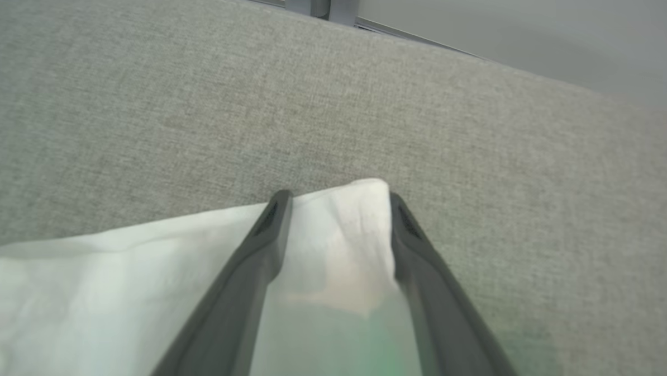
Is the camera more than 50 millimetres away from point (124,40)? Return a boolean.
true
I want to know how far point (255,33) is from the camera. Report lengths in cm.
13
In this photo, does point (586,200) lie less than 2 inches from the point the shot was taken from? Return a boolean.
false
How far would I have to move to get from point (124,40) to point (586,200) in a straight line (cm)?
22
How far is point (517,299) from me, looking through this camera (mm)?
102
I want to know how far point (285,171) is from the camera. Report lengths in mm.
109
